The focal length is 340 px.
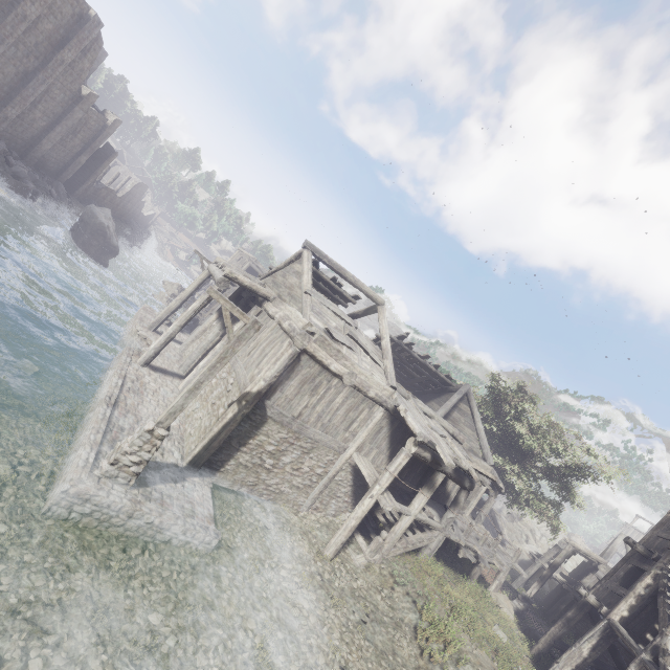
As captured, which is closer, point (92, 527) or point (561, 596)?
point (92, 527)

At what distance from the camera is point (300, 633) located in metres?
8.22

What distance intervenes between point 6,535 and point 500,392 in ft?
83.8

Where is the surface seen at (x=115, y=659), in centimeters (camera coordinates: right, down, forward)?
(-364, 538, 556)

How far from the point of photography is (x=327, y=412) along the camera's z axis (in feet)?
40.7

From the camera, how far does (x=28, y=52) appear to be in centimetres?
2327

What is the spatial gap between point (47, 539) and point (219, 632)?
12.9ft

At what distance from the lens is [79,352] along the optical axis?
1351cm

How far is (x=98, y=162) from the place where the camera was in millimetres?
38469

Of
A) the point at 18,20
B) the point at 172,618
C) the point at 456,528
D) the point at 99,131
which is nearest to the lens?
the point at 172,618

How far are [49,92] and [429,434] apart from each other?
37794 mm

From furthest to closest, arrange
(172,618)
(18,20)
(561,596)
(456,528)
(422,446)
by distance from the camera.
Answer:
(561,596) > (18,20) > (456,528) > (422,446) > (172,618)

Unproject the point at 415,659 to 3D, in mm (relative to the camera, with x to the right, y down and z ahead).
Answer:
(2301, 9309, 9625)

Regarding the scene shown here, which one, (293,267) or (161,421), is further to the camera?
(293,267)

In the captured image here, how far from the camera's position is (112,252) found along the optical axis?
31.1 meters

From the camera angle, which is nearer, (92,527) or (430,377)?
(92,527)

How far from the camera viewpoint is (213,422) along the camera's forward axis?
1121 centimetres

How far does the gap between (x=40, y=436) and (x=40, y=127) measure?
3323cm

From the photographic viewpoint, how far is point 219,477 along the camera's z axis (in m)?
11.4

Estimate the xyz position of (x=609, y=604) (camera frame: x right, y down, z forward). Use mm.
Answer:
(10260, 10065, 12508)

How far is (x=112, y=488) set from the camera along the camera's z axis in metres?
7.82

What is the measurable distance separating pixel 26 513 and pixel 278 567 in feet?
21.0

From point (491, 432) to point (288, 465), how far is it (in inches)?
795
